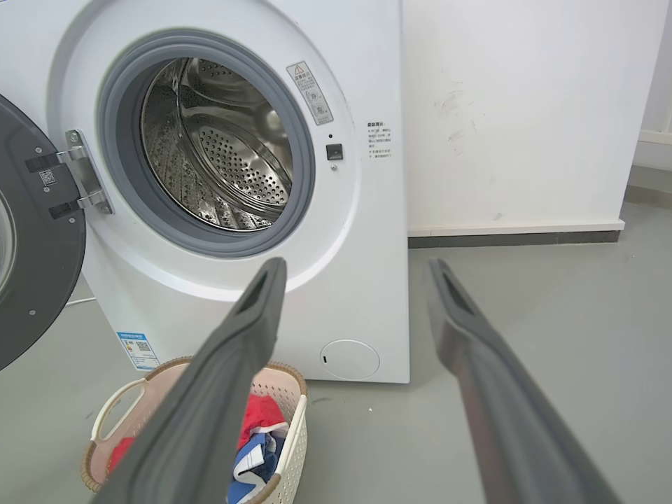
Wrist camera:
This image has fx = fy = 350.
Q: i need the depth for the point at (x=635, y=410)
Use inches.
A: 22.9 in
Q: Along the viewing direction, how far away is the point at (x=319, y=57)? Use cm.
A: 42.2 cm
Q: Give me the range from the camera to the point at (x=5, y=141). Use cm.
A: 46.5 cm
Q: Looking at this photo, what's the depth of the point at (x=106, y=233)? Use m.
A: 0.620 m
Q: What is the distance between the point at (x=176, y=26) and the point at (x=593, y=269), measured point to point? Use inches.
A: 44.2 in
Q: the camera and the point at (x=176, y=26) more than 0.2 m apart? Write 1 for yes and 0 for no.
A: 1
